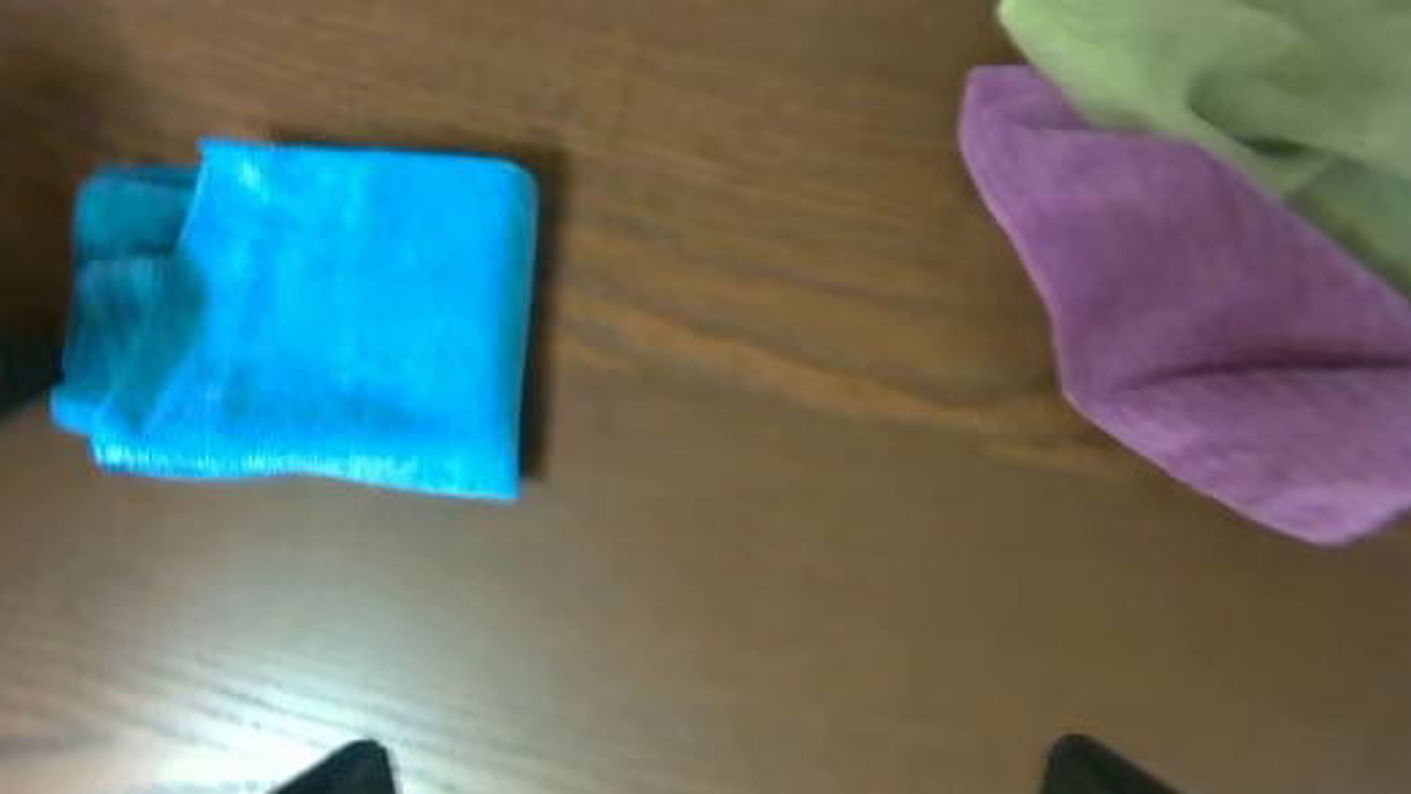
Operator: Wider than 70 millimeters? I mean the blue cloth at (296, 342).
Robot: Yep.
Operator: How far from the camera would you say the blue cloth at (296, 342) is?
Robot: 303 millimeters.
